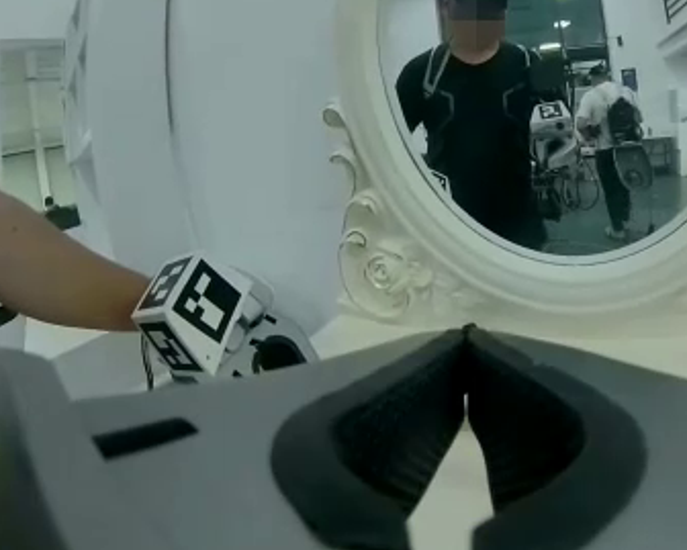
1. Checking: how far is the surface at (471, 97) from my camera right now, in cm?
Around 29.9 cm.
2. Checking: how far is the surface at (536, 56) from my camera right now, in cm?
Around 23.9 cm.
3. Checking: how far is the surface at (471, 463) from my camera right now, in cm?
Around 33.0 cm.
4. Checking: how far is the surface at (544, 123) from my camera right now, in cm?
Around 26.8 cm.
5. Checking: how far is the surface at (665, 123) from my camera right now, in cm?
Around 18.0 cm.
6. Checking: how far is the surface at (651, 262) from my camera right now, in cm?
Around 22.1 cm.
